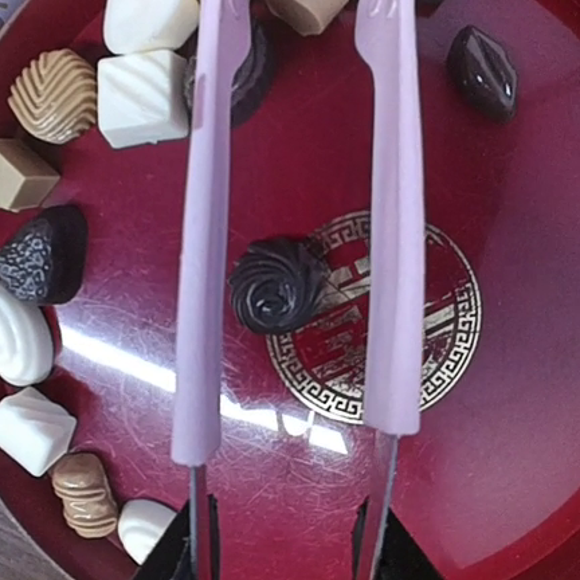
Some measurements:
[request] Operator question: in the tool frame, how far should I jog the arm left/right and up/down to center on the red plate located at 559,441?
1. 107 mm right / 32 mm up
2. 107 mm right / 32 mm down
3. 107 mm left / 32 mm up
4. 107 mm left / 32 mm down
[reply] 2
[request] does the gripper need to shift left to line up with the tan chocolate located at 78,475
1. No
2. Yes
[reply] 2
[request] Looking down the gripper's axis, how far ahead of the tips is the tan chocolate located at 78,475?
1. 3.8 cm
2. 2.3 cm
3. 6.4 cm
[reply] 1
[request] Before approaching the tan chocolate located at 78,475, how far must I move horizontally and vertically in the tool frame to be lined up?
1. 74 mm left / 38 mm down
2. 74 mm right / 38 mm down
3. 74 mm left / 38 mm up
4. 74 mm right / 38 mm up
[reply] 1
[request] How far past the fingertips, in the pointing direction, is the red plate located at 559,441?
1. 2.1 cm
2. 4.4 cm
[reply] 2
